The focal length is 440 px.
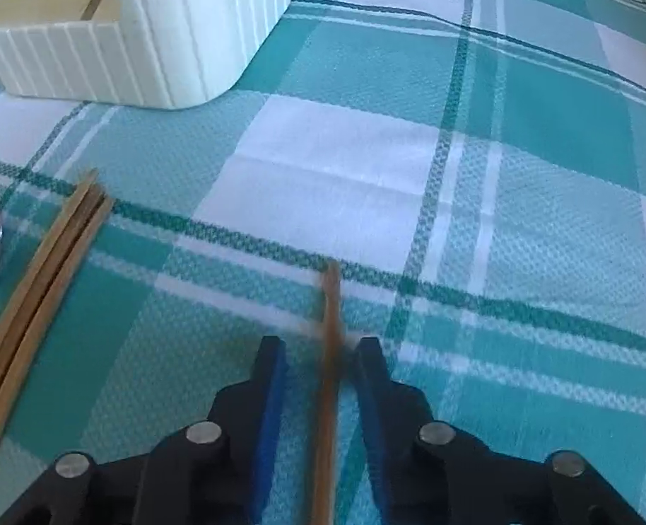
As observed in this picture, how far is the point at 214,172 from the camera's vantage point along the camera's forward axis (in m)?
0.16

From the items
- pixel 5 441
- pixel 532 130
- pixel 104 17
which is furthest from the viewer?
pixel 532 130

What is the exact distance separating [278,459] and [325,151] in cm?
11.2

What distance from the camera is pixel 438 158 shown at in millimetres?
164

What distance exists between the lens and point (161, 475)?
66 millimetres

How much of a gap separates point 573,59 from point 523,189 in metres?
0.12

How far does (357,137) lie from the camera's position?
0.17 meters

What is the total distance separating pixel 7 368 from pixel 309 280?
0.11 metres

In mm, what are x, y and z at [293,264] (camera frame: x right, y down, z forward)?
(-10, 1, 142)

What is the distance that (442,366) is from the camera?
12.5 centimetres

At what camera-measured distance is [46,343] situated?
126mm

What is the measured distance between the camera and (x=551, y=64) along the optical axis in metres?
0.20

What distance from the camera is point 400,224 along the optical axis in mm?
149

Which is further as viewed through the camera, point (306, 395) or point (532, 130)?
point (532, 130)

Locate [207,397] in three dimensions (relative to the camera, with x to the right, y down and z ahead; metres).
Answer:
(-0.034, 0.040, 0.121)

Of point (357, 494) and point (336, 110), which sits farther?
point (336, 110)

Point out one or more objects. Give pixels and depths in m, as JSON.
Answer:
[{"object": "blurred chopstick", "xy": [329, 347], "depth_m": 0.129}]

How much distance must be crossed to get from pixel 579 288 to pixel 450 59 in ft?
0.43
